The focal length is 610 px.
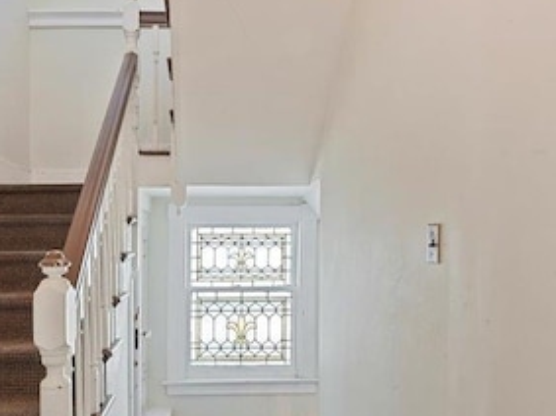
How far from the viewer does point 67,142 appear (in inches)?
165

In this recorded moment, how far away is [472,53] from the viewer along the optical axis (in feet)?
4.63

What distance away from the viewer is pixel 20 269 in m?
2.72

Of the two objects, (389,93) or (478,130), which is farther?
(389,93)

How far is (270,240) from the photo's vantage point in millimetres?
4563

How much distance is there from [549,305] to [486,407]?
0.31m

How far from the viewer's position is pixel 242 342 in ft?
14.6

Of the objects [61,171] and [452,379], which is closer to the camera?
[452,379]

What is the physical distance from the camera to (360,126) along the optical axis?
7.65ft

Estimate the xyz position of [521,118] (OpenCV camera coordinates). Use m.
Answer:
(0.45, -0.16, 1.21)

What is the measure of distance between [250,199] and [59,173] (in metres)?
1.37

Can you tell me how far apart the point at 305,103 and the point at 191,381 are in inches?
94.9

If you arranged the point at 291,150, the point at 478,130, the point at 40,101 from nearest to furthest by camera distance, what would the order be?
1. the point at 478,130
2. the point at 291,150
3. the point at 40,101

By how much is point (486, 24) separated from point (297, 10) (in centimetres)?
117

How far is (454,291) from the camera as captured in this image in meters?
1.45

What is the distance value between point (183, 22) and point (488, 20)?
1416mm

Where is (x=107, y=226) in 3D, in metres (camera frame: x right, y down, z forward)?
(-0.68, 0.08, 2.35)

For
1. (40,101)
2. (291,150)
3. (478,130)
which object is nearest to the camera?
(478,130)

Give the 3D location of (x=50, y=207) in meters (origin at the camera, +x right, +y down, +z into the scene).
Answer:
(-1.30, 0.00, 3.33)

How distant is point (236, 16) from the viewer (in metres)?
2.42

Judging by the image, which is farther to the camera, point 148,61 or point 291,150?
point 148,61

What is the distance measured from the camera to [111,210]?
97.3 inches

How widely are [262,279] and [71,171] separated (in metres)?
1.59
